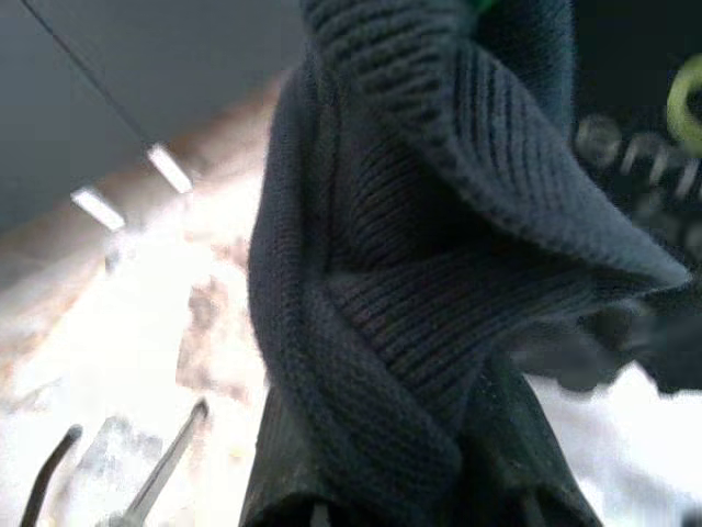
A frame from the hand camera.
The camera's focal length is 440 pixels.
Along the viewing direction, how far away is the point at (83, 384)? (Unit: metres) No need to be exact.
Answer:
0.85 metres.
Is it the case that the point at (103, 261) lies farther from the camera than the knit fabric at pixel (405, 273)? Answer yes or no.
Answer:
Yes.
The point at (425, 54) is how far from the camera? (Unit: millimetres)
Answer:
65 millimetres.
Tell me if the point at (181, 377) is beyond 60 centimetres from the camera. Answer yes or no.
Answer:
Yes.
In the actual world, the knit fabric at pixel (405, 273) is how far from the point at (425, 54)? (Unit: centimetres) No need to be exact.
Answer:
3 centimetres.
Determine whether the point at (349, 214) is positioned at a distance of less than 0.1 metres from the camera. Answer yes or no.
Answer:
Yes.
